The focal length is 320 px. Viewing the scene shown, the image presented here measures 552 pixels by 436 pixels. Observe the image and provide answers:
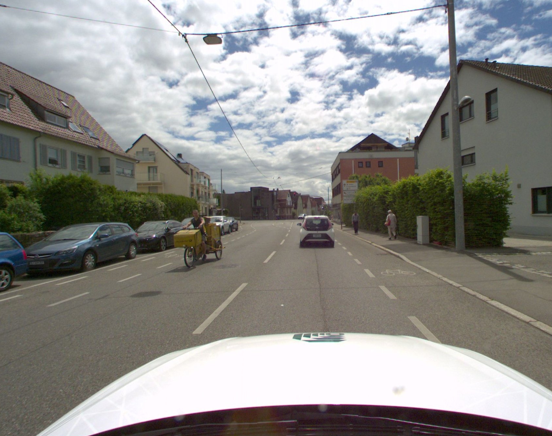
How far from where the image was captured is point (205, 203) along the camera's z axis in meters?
52.1

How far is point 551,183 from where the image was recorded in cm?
1309

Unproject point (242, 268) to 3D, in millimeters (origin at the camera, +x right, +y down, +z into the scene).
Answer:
(-882, 1441, 9325)

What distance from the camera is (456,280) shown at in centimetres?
649

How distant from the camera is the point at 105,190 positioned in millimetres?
18659

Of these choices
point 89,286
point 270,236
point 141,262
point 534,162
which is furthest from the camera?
point 270,236

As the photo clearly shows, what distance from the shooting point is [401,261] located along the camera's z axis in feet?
31.3

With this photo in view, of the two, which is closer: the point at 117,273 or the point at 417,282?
the point at 417,282

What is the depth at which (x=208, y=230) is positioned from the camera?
11.3 meters

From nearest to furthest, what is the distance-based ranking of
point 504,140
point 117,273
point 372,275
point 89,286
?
point 372,275 < point 89,286 < point 117,273 < point 504,140

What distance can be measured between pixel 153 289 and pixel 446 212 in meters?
10.6

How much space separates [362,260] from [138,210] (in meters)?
15.7

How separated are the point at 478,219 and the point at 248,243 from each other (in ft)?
37.3

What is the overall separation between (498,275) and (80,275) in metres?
11.3

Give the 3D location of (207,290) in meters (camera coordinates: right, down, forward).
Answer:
(-1.36, 1.49, 6.79)

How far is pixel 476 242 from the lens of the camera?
1087cm

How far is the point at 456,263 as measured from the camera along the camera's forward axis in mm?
8412

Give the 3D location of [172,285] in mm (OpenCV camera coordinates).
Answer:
(-2263, 1502, 7477)

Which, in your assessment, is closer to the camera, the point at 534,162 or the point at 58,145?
the point at 534,162

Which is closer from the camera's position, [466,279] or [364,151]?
[466,279]

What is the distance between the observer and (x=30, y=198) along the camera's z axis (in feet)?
54.8

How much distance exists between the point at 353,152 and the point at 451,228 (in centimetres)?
3653

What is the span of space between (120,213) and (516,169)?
21.8m
